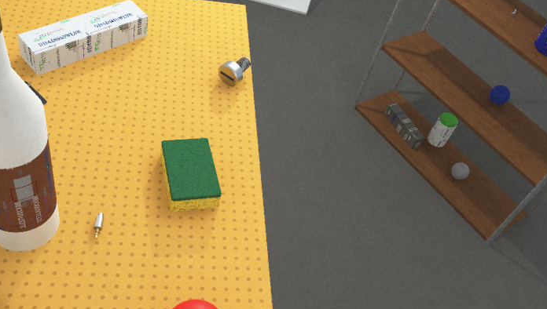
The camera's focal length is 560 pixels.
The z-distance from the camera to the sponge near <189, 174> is 71.3 centimeters.
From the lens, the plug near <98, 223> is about 66.2 centimeters away.
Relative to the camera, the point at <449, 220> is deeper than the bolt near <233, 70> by 94.3 centimeters.
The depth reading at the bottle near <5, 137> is 49.4 centimeters.
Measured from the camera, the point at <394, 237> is 170.7 centimeters away.
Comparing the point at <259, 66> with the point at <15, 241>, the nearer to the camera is the point at <15, 241>.
